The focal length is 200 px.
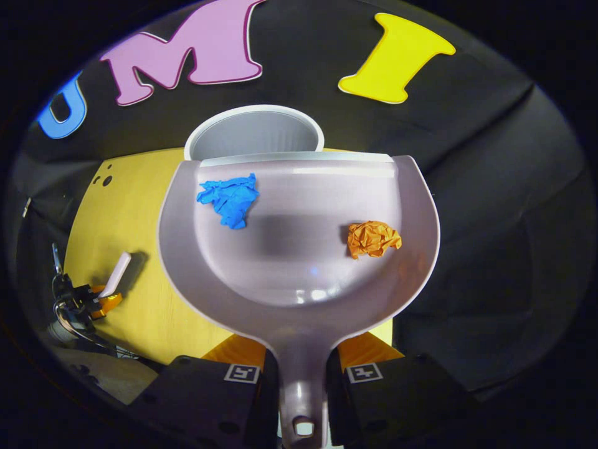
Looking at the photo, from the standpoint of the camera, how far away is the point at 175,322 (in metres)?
0.36

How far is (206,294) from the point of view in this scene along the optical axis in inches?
4.73

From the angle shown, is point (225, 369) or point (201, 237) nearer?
point (225, 369)

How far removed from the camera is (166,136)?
461 mm

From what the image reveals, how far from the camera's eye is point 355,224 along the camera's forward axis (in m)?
0.17

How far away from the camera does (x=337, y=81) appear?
0.956 ft

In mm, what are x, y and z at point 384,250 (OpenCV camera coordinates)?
(69, 23, 148)

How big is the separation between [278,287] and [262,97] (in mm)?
426

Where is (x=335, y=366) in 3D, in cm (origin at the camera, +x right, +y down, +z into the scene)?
(1.8, 7.7, 7.1)

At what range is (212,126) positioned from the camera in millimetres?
307

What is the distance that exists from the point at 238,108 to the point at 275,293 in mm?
367

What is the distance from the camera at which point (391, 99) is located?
323 millimetres

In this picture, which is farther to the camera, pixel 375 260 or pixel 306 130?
pixel 306 130

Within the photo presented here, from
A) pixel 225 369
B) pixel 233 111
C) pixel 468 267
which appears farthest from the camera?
pixel 468 267

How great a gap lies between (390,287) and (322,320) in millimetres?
56

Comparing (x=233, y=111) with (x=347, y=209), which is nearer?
(x=347, y=209)

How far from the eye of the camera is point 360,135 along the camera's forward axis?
499mm

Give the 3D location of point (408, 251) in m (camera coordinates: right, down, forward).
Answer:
(0.088, 0.024, 0.141)

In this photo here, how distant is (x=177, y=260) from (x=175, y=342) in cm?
42.7

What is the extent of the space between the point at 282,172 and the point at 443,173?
0.61 meters

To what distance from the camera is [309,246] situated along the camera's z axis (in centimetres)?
16.0

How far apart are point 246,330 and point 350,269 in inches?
3.76

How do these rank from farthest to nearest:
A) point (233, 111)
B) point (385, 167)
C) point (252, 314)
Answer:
point (233, 111)
point (385, 167)
point (252, 314)
